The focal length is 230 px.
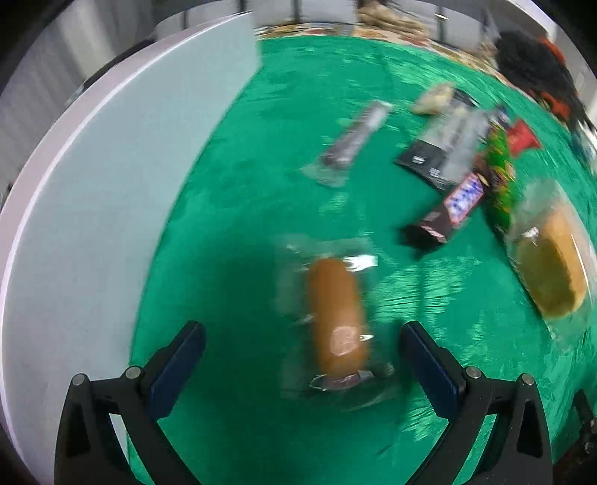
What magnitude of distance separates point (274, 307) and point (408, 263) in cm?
8.0

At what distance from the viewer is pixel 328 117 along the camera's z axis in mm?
182

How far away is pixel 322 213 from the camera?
0.141m

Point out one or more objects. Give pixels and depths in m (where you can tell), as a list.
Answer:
- pale blue-white board (112,187): 0.090 m
- dark wrapped bar (355,140): 0.149 m
- black packet (429,160): 0.143 m
- green bag (498,175)
- wrapped bread loaf (552,269)

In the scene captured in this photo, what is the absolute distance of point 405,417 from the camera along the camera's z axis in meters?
0.091

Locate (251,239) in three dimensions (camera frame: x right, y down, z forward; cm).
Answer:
(-3.0, -1.0, 13.8)

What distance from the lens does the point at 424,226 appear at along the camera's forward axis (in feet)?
0.374

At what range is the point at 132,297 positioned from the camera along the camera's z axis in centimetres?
11.5

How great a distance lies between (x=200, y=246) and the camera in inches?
5.48

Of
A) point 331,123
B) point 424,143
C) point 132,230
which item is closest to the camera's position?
point 132,230

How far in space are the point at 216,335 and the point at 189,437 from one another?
0.071 meters

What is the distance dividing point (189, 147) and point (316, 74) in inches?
7.69

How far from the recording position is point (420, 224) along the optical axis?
0.115 m

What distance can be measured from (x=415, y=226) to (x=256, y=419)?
0.449 ft

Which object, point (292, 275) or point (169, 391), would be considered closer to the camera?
point (169, 391)

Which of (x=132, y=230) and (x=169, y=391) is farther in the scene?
(x=132, y=230)

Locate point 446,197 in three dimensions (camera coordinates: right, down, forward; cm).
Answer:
(8.9, -3.6, 11.8)

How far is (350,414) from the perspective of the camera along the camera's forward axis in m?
0.096
